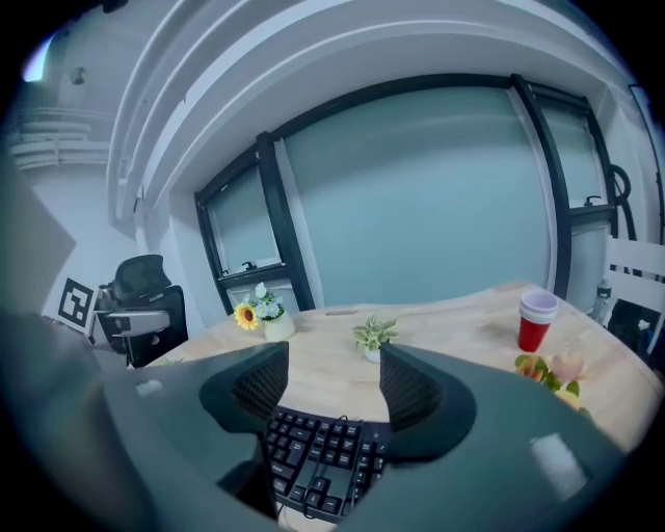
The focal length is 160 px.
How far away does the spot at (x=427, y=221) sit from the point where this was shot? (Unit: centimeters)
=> 70.2 cm.
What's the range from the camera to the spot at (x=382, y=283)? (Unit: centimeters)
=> 86.0 cm.
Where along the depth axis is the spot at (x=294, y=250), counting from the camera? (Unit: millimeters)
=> 917 mm.
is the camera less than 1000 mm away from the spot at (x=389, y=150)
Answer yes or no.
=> Yes.
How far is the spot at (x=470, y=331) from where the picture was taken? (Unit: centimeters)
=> 27.6 cm.
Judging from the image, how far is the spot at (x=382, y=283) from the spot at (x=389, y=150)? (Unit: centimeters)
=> 71.5 cm.
